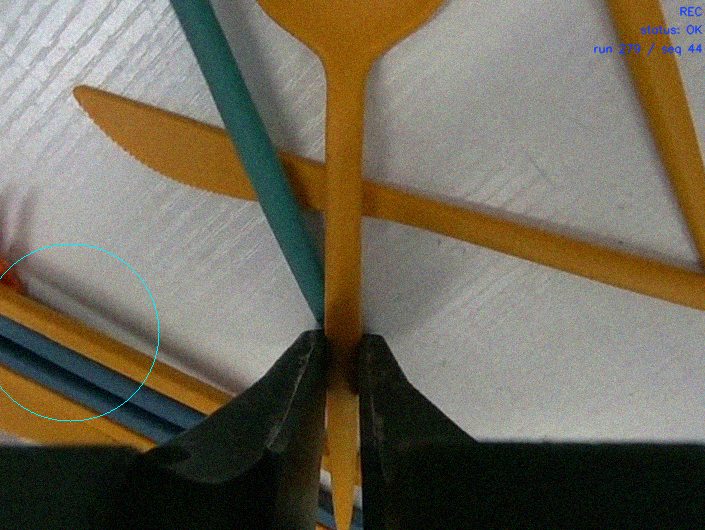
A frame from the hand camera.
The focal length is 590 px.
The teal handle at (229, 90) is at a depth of 12 cm.
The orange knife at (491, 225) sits 13 cm from the camera.
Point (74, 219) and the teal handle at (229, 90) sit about 5 cm from each other.
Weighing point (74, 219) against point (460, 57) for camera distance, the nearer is point (460, 57).
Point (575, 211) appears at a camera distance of 13 cm.
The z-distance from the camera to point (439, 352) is 15 cm.
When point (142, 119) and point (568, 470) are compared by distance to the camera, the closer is point (568, 470).
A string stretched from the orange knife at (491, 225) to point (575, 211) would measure 2 cm.
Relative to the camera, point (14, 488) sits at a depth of 3 cm.
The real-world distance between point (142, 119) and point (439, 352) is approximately 9 cm.
